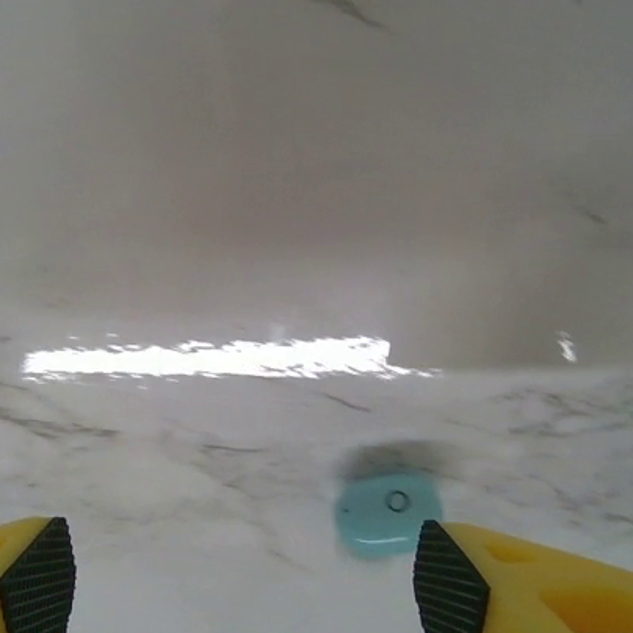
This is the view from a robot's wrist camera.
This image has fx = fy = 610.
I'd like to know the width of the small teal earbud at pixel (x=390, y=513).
Looks like 2.1 centimetres.

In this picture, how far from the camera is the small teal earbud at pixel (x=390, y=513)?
Approximately 11.7 centimetres.

